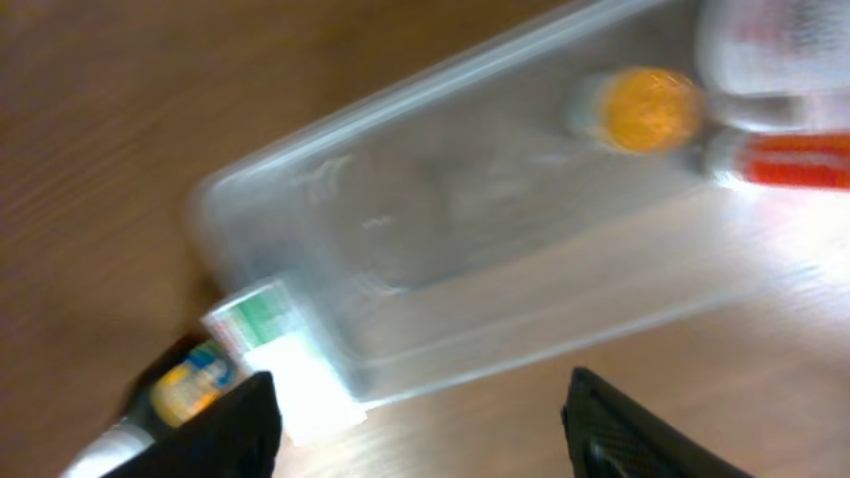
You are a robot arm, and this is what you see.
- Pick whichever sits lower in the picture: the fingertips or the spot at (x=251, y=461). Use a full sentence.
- In the picture, the spot at (x=251, y=461) appears lower than the fingertips.
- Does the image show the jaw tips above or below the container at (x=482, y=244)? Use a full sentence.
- The jaw tips appear below the container at (x=482, y=244) in the image.
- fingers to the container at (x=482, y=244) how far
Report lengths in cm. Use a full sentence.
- Measured from the fingertips, the container at (x=482, y=244) is 19.7 centimeters away.
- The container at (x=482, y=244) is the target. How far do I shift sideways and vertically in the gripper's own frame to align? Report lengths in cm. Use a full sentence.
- In gripper coordinates, pointing the fingers straight at the container at (x=482, y=244) calls for a shift of 3.8 centimeters right and 5.6 centimeters down.
